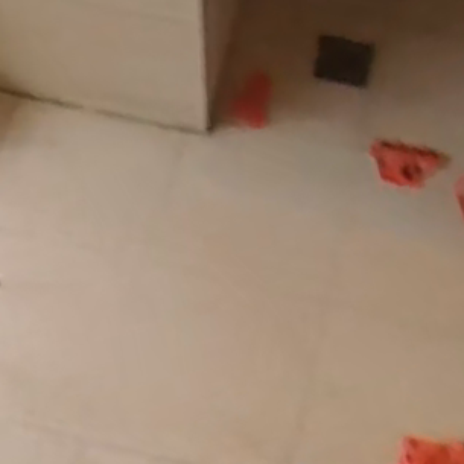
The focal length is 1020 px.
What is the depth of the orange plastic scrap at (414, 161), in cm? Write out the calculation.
Edge pixels: (370, 148), (446, 165)
True size ~ 14.0 cm
Size in pixels = sqrt((446 - 370)**2 + (165 - 148)**2) = 78 px
Depth = focal length * true size / size in pixels = 1020 * 14.0 / 78 = 183.1 cm
